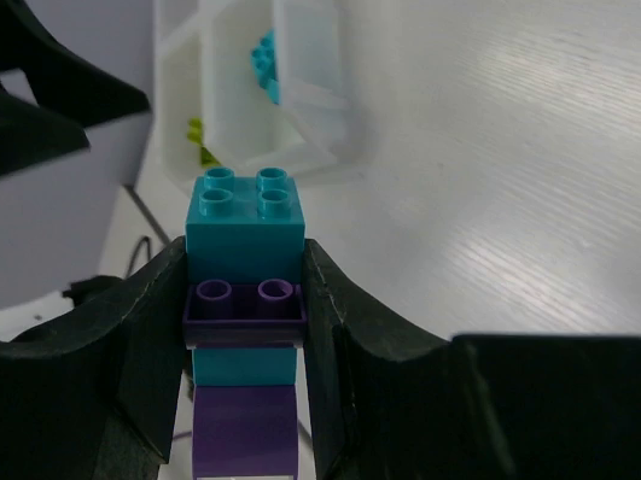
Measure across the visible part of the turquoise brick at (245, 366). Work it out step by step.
Real span ≈ 3.1 cm
Edges: (193, 368), (296, 366)
Span in pixels = √((296 − 193)² + (368 − 366)²) = 103 px
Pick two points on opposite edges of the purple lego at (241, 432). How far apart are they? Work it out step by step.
Real span ≈ 3.1 cm
Edges: (193, 432), (296, 432)
Span in pixels = 296 − 193 = 103 px
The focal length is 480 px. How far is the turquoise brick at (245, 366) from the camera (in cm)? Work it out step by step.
Depth = focal length × real span / span in pixels = 480 × 3.1 / 103 = 14.4 cm
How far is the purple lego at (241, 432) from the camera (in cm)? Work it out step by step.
Depth = focal length × real span / span in pixels = 480 × 3.1 / 103 = 14.4 cm
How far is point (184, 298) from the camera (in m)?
0.125
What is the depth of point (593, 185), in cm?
27.5
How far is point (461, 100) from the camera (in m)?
0.345
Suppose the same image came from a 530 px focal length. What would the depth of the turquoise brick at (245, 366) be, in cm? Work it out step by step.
Depth = focal length × real span / span in pixels = 530 × 3.1 / 103 = 16.0 cm
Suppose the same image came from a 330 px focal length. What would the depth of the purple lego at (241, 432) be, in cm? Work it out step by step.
Depth = focal length × real span / span in pixels = 330 × 3.1 / 103 = 9.9 cm
